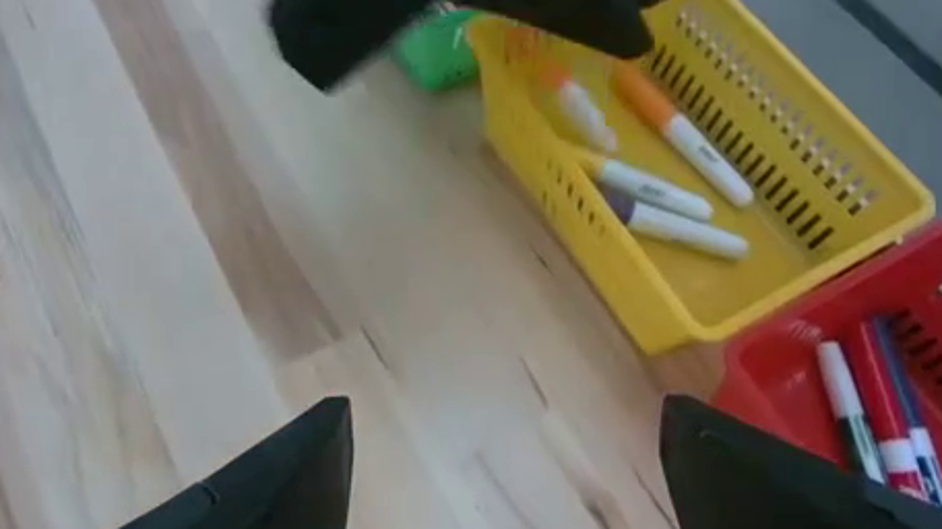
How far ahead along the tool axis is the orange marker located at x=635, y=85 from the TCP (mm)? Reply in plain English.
The axial distance from the jaws to the orange marker located at x=635, y=85 is 236 millimeters.
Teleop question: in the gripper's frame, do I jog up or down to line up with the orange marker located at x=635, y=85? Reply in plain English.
For pointing at the orange marker located at x=635, y=85, the required vertical shift in the gripper frame is up.
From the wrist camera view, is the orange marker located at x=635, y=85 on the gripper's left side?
no
